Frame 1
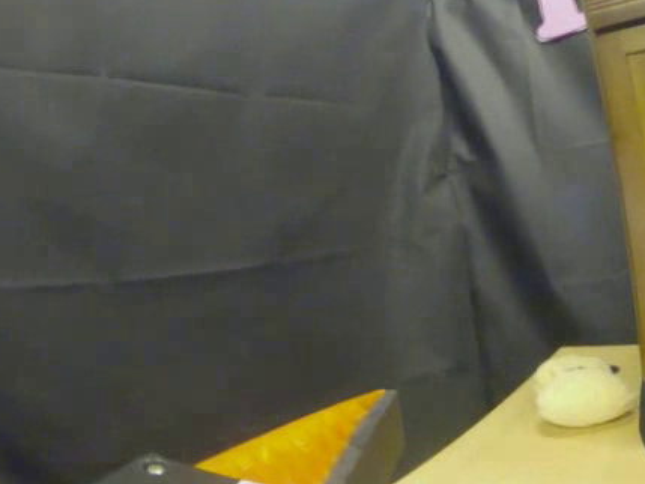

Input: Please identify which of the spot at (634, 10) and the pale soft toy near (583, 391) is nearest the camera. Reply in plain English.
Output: In the comparison between the spot at (634, 10) and the pale soft toy near (583, 391), the closer to the camera is the spot at (634, 10).
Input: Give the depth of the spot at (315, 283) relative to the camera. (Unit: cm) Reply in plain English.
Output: From where the picture was taken, the spot at (315, 283) is about 122.9 centimetres away.
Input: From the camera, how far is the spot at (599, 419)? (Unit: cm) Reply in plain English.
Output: Measured from the camera, the spot at (599, 419) is 66.2 centimetres away.
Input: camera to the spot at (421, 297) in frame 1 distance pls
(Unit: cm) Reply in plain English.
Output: The depth of the spot at (421, 297) in frame 1 is 140.9 centimetres.
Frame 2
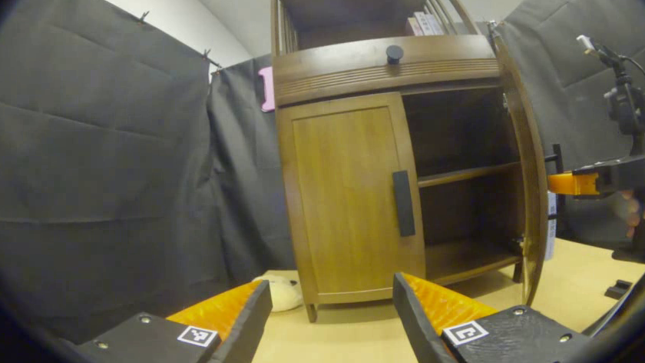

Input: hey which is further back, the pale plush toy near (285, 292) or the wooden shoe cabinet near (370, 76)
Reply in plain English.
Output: Given the pale plush toy near (285, 292) and the wooden shoe cabinet near (370, 76), the farther one from the lens is the pale plush toy.
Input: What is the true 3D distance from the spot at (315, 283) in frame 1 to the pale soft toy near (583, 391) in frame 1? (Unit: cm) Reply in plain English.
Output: The segment joining the spot at (315, 283) in frame 1 and the pale soft toy near (583, 391) in frame 1 has a length of 71.4 centimetres.
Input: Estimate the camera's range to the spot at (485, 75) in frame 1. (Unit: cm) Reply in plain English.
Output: The image puts the spot at (485, 75) in frame 1 at a depth of 147.3 centimetres.
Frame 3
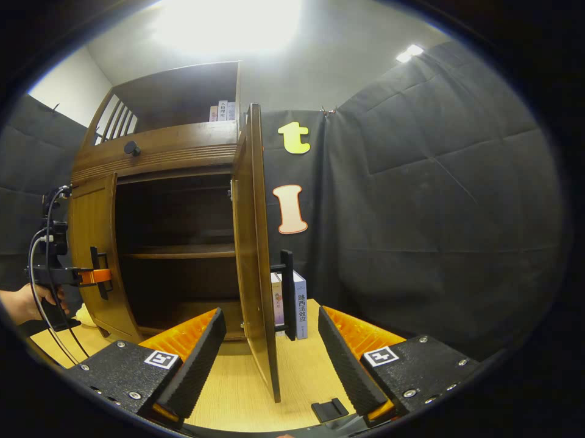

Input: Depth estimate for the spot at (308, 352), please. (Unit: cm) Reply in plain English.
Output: Measured from the camera, the spot at (308, 352) is 46.9 centimetres away.
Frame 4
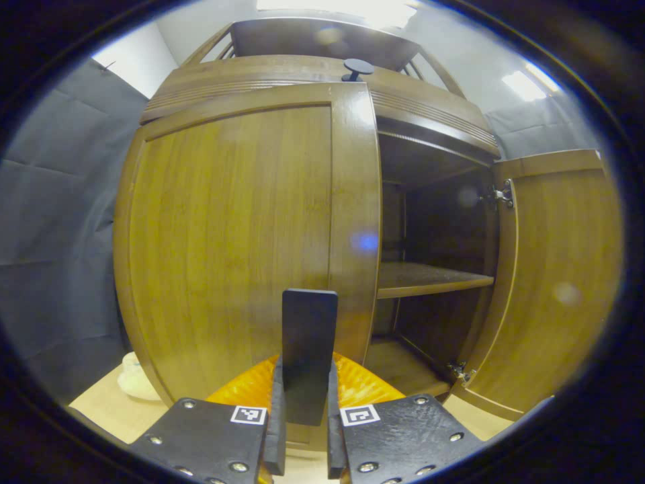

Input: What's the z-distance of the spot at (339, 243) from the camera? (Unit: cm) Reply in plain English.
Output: The z-distance from the camera to the spot at (339, 243) is 11.9 centimetres.
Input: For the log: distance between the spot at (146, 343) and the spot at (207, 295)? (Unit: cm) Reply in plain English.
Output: From the spot at (146, 343) to the spot at (207, 295) it is 10.9 centimetres.
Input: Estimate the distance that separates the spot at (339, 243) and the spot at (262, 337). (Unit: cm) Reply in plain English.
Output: The Euclidean distance from the spot at (339, 243) to the spot at (262, 337) measures 8.6 centimetres.
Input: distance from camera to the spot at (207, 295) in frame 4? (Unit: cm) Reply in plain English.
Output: Looking through the camera, the spot at (207, 295) in frame 4 is about 12.9 centimetres away.
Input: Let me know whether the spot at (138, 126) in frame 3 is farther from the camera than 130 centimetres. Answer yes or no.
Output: No.
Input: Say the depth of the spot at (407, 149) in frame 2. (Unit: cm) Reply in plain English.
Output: Relative to the camera, the spot at (407, 149) in frame 2 sits at a depth of 52.0 centimetres.
